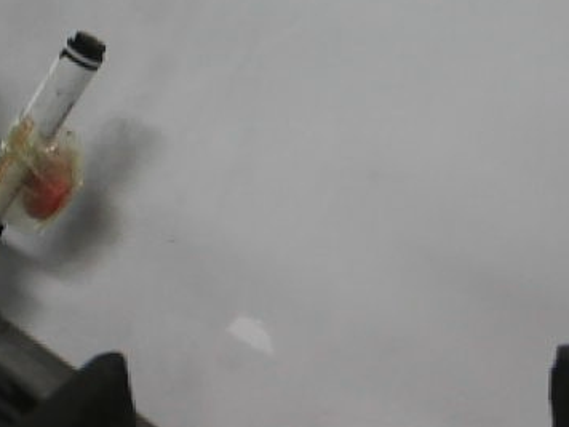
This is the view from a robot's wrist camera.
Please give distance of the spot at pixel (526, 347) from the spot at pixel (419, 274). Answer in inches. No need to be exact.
2 in.
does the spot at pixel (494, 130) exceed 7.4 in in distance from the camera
Yes.
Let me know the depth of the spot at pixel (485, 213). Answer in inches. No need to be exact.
11 in.
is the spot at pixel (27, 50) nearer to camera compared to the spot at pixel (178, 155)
No.
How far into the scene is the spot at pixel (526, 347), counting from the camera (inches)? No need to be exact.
10 in.
